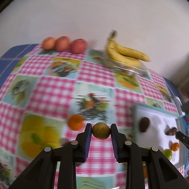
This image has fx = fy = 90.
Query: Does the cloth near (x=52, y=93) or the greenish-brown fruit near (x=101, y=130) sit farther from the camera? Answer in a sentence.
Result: The cloth is the farther one.
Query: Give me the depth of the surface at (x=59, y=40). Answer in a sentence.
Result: The surface at (x=59, y=40) sits about 31.7 centimetres away.
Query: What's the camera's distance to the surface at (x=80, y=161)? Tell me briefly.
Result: 5.7 centimetres.
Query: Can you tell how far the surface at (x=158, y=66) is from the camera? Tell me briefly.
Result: 43.9 centimetres, roughly.
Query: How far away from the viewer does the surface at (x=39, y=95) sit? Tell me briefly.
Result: Estimated at 21.6 centimetres.
